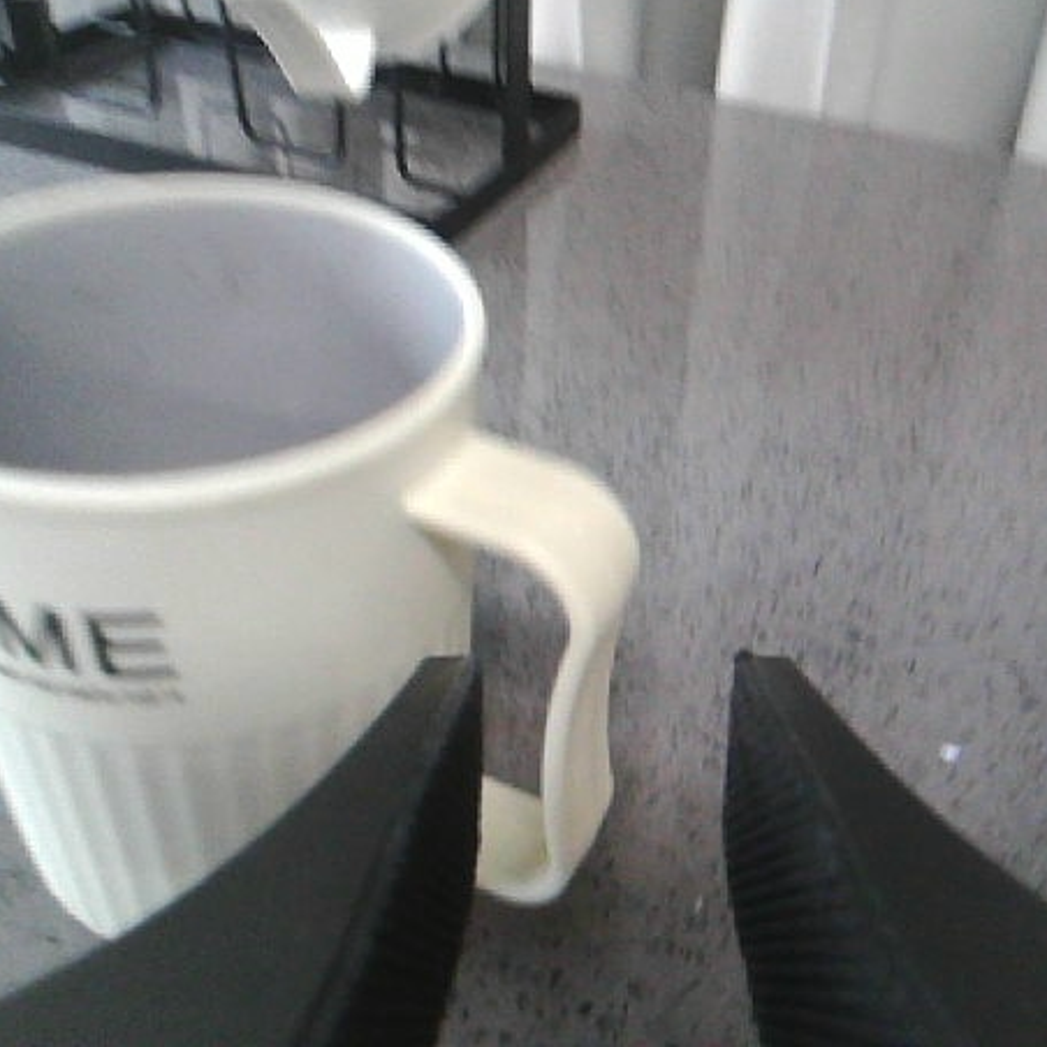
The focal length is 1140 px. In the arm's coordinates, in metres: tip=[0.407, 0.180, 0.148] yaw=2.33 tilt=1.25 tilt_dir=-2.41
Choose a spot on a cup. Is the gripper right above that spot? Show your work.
Cup: at (142, 318)
Spot straight below the gripper: below the picture
Gap right in the picture ~ -0.080 m
Gap up in the picture ~ 0.093 m
Picture right, in the arm's axes = (cos(yaw), sin(yaw)) = (cos(2.33), sin(2.33)) = (-0.688, 0.725)
Picture up, in the arm's axes = (-sin(yaw), cos(yaw)) = (-0.725, -0.688)
Move = gap right * picture right + gap up * picture up = -0.080 * (-0.688, 0.725) + 0.093 * (-0.725, -0.688) = (-0.012, -0.122) m
Goal = tip + move = (0.407, 0.180) + (-0.012, -0.122) = (0.395, 0.058) m
Distance to move = sqrt((-0.012)**2 + (-0.122)**2) = 0.123 m
Lined up (within 0.02 m)? 0.123 >= 0.02, so no
